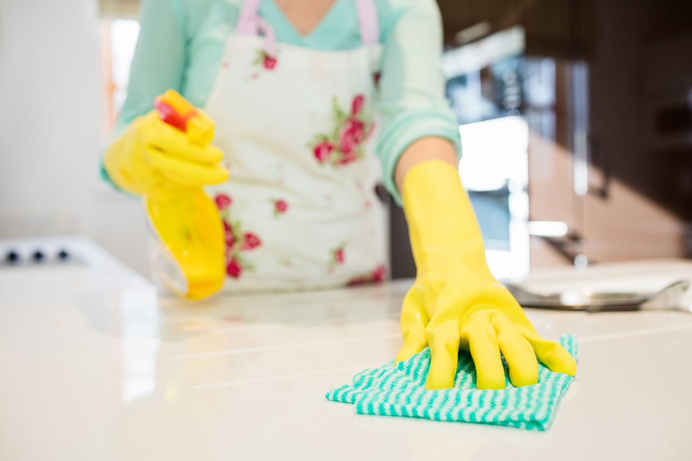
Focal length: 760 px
- farther from lens, the yellow rubber glove at (463, 293) or the teal striped cleaning cloth: the yellow rubber glove
- required jaw opening for the yellow rubber glove at (463, 293): 3.7 inches
- true width of the spray bottle at (186, 216): 3.4 inches
- the spray bottle at (186, 216) length: 9.9 inches
